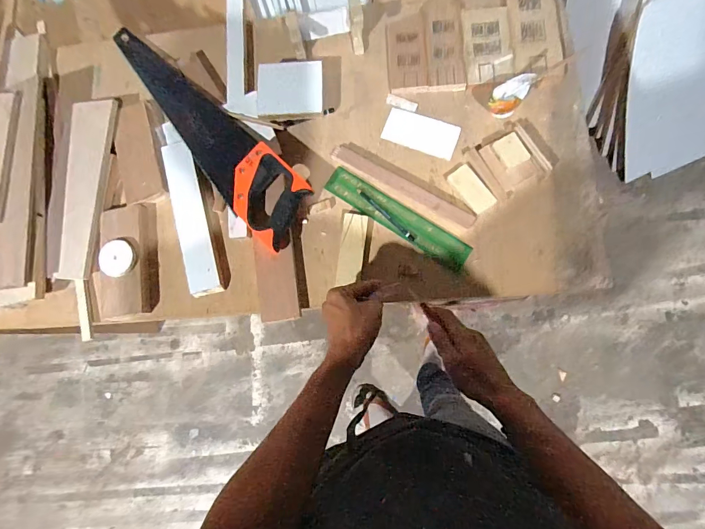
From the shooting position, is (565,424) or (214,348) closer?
(565,424)

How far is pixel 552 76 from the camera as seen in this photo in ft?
1.99

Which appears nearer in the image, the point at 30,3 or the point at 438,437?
the point at 438,437

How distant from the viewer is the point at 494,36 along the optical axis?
61.7 centimetres

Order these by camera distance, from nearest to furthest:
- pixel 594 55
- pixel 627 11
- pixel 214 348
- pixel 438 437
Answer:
pixel 438 437
pixel 627 11
pixel 594 55
pixel 214 348

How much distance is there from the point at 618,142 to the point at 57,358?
2.10 metres

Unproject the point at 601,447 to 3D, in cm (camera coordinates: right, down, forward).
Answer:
(79.1, 58.0, 121.7)

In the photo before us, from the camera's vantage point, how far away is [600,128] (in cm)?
127.5

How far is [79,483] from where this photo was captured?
4.684 feet

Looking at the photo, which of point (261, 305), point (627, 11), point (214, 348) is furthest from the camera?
point (214, 348)

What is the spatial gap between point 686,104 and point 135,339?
198.2 centimetres

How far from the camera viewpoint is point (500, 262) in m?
0.58

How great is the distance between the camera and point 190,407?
140.0 centimetres

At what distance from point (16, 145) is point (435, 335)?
0.72m

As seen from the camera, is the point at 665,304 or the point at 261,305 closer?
the point at 261,305

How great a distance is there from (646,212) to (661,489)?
0.88 meters

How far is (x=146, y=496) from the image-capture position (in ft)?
4.37

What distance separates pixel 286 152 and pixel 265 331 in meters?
0.89

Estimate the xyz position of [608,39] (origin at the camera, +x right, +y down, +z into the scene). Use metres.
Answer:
(0.743, -0.653, 1.115)

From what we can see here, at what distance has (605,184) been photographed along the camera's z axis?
1300mm

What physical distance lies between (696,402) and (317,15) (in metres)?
1.50

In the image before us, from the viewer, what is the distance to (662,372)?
3.993ft

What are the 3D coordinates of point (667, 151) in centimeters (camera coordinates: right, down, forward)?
(101.6, -36.4, 123.7)
